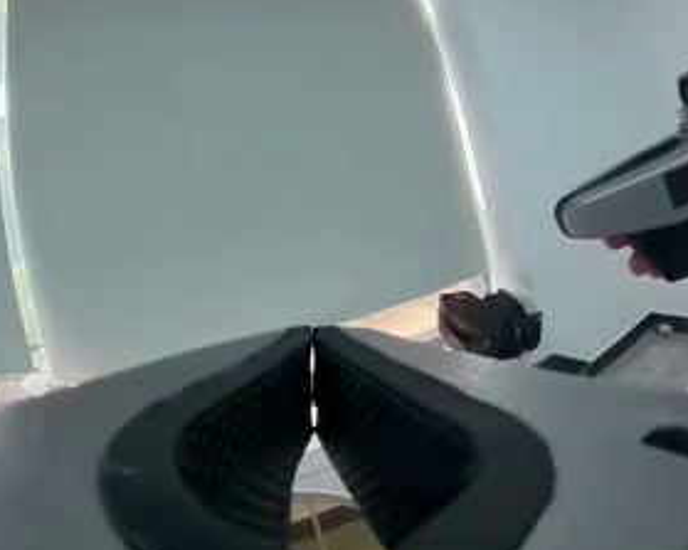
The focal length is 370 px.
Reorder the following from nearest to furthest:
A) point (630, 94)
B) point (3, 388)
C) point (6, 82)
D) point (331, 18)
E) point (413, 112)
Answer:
1. point (6, 82)
2. point (3, 388)
3. point (331, 18)
4. point (413, 112)
5. point (630, 94)

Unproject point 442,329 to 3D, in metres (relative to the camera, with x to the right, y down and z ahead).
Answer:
(0.401, 0.230, 1.583)

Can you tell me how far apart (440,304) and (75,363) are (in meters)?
1.36

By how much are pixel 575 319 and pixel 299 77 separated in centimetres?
162.1

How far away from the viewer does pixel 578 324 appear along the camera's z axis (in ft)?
5.52

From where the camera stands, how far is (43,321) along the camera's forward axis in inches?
42.52

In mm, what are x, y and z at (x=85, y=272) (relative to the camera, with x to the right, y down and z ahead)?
(-848, 42, 1101)

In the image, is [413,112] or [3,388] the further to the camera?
[413,112]

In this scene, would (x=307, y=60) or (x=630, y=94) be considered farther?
(x=630, y=94)

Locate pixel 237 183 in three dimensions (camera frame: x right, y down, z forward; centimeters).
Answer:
(-36.6, -30.3, 122.5)

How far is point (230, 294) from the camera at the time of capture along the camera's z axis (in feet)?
4.23

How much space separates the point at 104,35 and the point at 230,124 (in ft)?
1.88

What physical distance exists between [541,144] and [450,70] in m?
0.52

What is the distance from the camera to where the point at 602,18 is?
1515 mm

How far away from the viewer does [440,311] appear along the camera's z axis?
1.56 meters

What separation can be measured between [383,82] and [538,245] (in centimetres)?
94.0

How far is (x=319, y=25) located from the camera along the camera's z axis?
3.999ft

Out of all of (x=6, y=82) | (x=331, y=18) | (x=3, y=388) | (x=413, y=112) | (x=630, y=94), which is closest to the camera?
(x=6, y=82)

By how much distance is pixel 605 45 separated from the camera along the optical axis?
1.59 metres

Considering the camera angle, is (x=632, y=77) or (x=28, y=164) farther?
(x=632, y=77)

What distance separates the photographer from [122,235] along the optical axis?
3.681ft

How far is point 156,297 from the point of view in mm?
1202

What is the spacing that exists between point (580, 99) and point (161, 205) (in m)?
1.93
